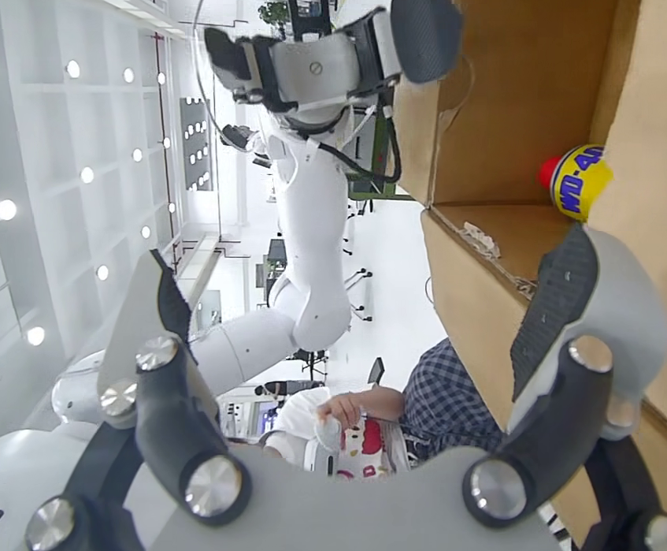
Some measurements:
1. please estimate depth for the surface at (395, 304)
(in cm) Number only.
308.6
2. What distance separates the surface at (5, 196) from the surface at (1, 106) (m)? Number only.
0.957
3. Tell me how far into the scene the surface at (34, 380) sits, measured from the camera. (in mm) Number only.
4601
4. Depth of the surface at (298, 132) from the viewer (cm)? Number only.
32.4
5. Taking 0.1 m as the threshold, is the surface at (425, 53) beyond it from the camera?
Yes
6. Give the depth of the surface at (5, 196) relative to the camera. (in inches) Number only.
164.3
